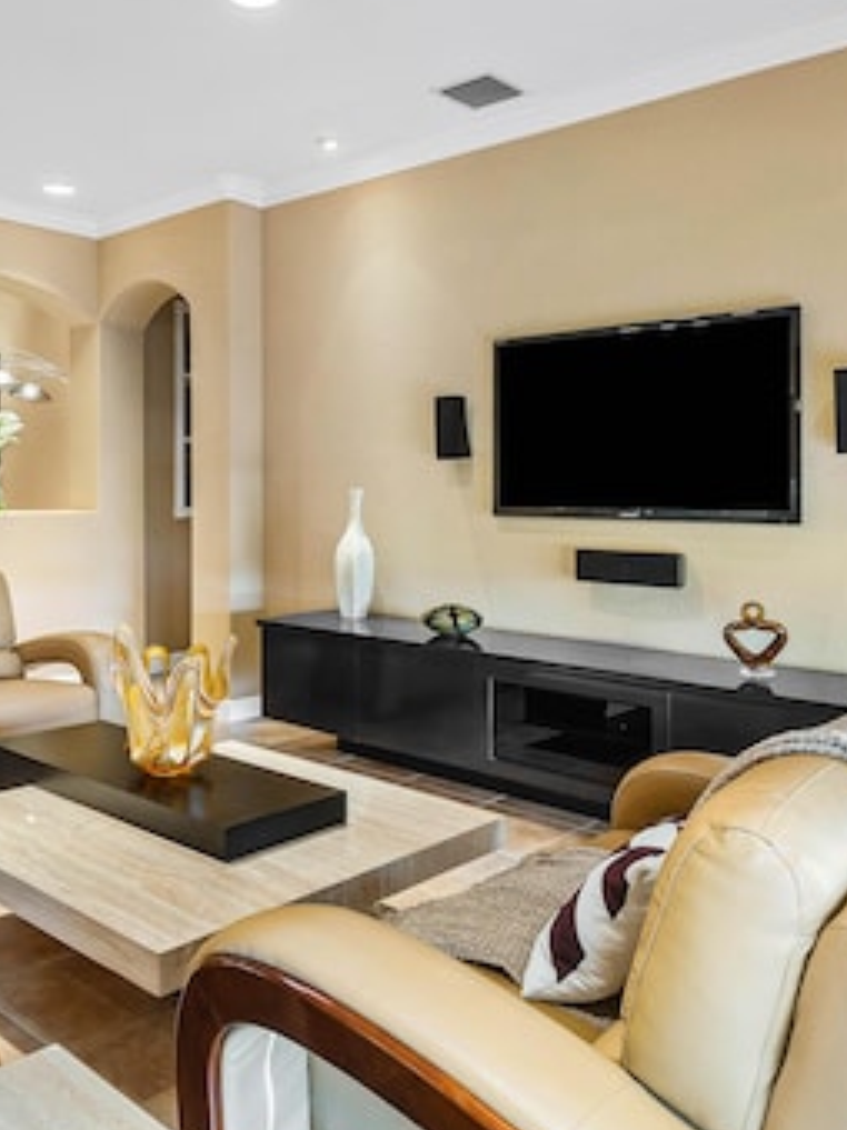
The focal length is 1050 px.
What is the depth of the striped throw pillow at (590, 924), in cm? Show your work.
Edges: (643, 828), (579, 1007)
Real size ≈ 27.9 cm
Size in pixels = √((643 − 579)² + (1007 − 828)²) = 190 px
Depth = focal length × real size / size in pixels = 1050 × 27.9 / 190 = 154.2 cm
